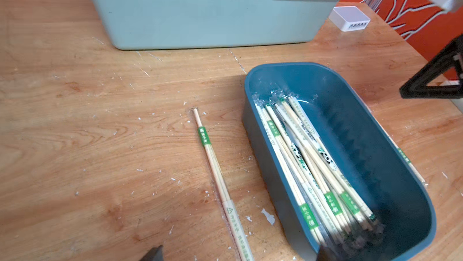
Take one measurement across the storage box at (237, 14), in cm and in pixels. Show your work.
Real span ≈ 38.1 cm
Edges: (99, 14), (328, 14)
Span in pixels = 328 - 99 = 229 px
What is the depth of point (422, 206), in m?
0.211
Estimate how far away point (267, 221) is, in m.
0.226
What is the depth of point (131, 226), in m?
0.194
